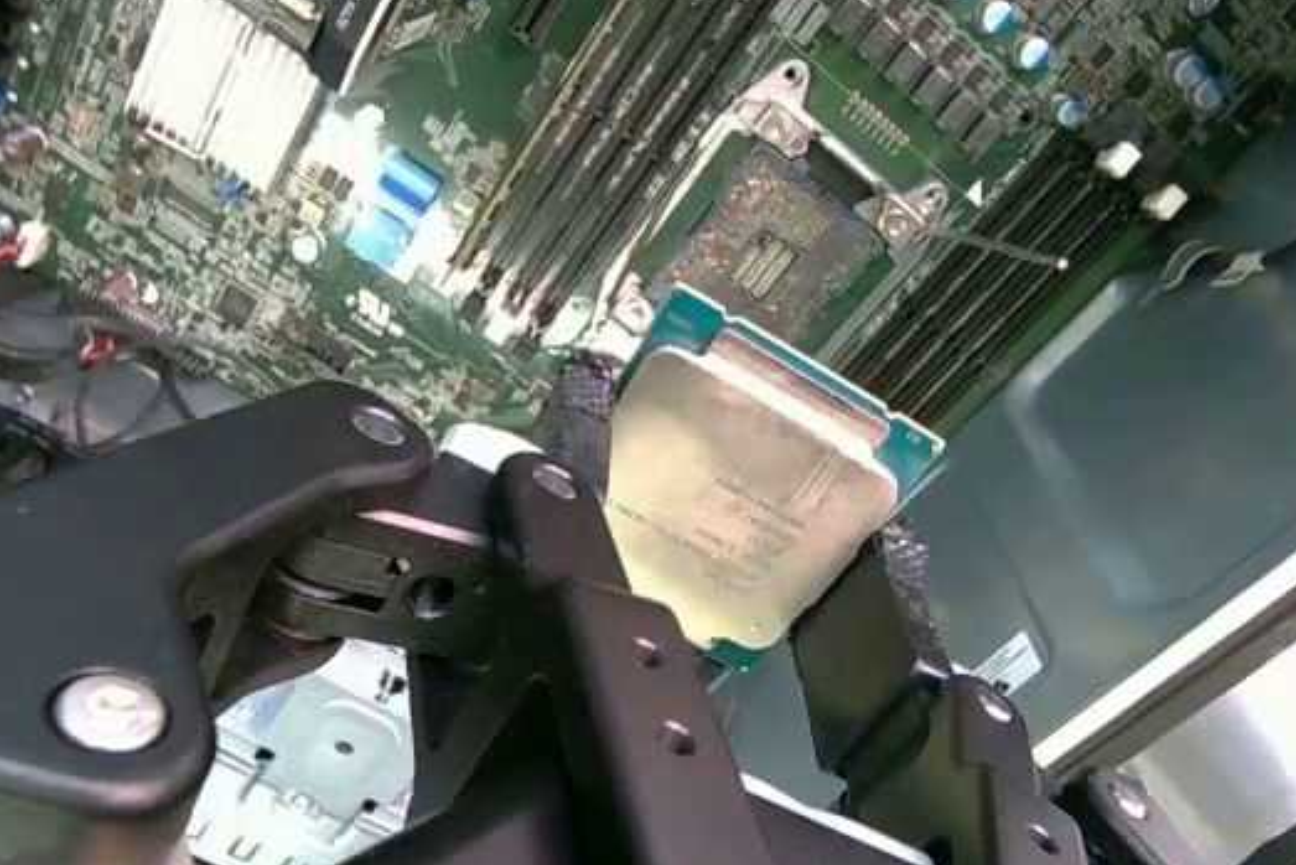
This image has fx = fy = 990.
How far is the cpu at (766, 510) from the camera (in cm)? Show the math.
Physical size ≈ 4.2 cm
Opposite edges: (613, 416), (850, 561)
Size in the image = √((850 − 613)² + (561 − 416)²) = 278 px
Distance = focal length × physical size ÷ size in the image = 990 × 4.2 ÷ 278 = 15.0 cm
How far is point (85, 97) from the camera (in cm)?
28.8
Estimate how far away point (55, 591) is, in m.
0.066
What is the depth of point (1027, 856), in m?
0.090
